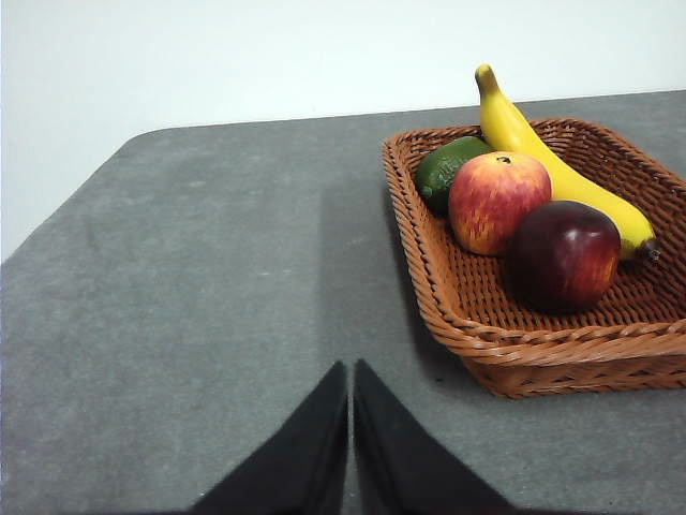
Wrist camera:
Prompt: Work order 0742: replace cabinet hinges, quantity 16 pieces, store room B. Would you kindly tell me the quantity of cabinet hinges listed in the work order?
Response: 16 pieces

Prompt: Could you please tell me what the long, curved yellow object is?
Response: A banana

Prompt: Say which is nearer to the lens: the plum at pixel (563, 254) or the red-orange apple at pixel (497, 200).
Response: The plum.

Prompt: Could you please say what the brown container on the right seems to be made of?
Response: It seems to be made of woven wicker.

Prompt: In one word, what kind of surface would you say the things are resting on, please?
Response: Table

